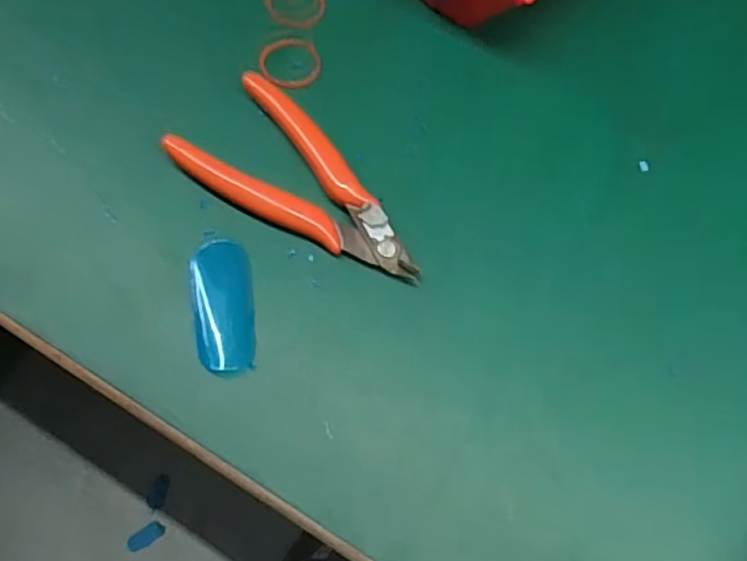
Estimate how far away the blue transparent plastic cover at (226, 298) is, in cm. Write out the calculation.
Edges: (217, 239), (227, 374)
True span ≈ 5.7 cm
Apparent span = sqrt((227 - 217)^2 + (374 - 239)^2) = 135 px
Focal length ≈ 630 px
Depth = focal length * true span / apparent span = 630 * 5.7 / 135 = 26.6 cm
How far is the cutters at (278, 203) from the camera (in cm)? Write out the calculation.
Edges: (162, 137), (420, 278)
True span ≈ 12.9 cm
Apparent span = sqrt((420 - 162)^2 + (278 - 137)^2) = 294 px
Depth = focal length * true span / apparent span = 630 * 12.9 / 294 = 27.6 cm
